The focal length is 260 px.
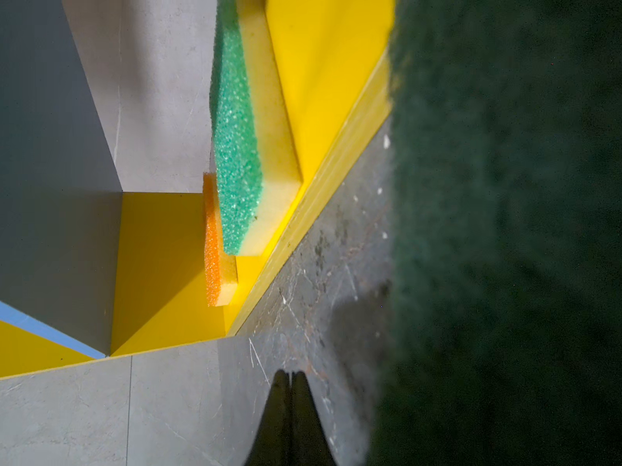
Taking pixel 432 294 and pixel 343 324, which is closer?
pixel 432 294

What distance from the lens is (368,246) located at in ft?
0.277

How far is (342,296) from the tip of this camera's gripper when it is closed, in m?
0.035

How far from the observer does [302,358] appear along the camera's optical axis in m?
0.135

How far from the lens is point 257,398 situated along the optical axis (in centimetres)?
22.6

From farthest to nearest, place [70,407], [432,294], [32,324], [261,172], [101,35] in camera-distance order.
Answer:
[70,407], [101,35], [32,324], [261,172], [432,294]

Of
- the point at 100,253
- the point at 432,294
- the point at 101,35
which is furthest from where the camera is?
the point at 101,35

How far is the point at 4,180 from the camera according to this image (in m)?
0.111

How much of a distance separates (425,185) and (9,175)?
0.591 feet

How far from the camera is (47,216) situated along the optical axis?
0.483 feet

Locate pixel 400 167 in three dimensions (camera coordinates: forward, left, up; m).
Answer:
(0.072, -0.023, 0.016)

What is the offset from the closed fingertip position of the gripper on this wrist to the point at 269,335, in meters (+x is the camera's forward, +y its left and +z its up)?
(0.094, 0.023, -0.019)

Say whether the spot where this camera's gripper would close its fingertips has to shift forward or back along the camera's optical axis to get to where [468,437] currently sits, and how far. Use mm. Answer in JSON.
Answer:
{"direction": "back", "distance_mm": 36}

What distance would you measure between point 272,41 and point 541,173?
0.120 m

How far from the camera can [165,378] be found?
55.4cm

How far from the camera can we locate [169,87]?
420 mm

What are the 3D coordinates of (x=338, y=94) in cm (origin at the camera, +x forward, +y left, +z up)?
(7.7, -0.7, 3.8)

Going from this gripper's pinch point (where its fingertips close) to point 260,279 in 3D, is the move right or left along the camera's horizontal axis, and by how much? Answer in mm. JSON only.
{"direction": "left", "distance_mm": 25}

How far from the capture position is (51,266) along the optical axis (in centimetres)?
14.9

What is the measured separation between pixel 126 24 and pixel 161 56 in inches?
2.02

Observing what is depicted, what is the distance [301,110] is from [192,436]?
0.663 m

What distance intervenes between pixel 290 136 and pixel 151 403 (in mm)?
650

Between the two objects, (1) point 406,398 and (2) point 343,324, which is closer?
(1) point 406,398

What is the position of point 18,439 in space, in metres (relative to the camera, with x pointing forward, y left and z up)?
(0.430, 0.528, -0.351)

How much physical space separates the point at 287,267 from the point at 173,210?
0.267 metres

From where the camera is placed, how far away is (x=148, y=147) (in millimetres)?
503

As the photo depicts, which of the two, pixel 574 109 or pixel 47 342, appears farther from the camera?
pixel 47 342
